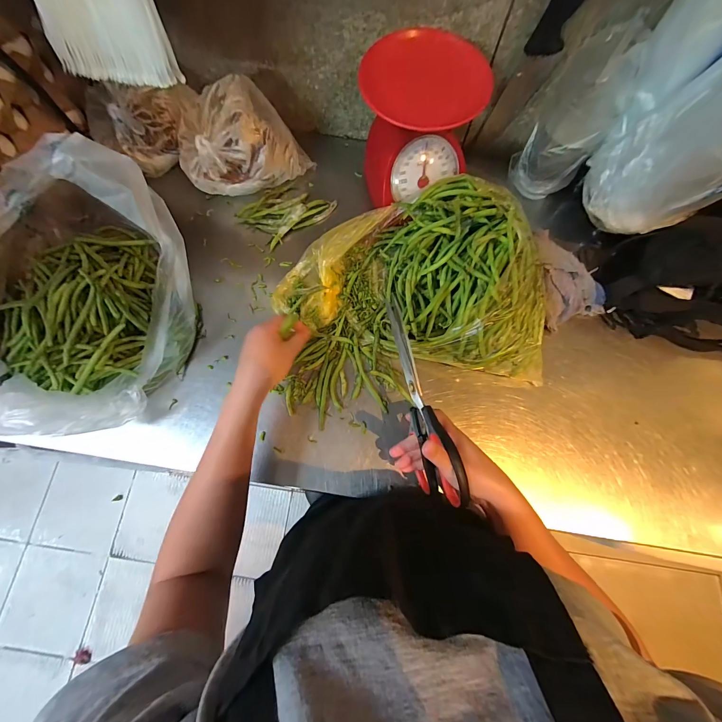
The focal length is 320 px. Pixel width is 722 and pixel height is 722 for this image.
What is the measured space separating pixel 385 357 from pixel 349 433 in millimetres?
120

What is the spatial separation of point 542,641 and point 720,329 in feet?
1.772

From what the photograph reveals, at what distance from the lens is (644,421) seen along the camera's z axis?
0.440m

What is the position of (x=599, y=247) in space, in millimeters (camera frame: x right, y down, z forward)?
(391, -185, 516)

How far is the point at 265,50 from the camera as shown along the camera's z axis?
46.2 cm

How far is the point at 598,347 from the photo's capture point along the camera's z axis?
0.475 metres

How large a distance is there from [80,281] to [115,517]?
119.3 cm

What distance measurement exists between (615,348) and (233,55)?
2.358 feet

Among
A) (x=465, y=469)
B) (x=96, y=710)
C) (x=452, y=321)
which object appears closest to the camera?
(x=96, y=710)

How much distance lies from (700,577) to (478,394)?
1.541m

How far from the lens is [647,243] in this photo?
0.437 metres

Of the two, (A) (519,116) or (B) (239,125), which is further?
(A) (519,116)

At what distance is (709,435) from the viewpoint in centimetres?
43.6

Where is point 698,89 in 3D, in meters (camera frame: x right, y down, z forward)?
(0.351, -0.282, 0.327)

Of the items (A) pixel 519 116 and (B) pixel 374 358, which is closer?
(B) pixel 374 358

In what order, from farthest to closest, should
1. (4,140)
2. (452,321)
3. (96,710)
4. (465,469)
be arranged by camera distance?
(4,140) → (452,321) → (465,469) → (96,710)

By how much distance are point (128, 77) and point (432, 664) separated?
563mm

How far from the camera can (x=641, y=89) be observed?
0.384m

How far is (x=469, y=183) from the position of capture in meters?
0.397

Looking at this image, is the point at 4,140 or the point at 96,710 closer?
the point at 96,710

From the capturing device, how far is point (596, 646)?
0.181 m

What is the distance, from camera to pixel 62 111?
48.1 centimetres

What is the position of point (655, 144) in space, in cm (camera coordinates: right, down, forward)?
(33.1, -24.3, 35.4)
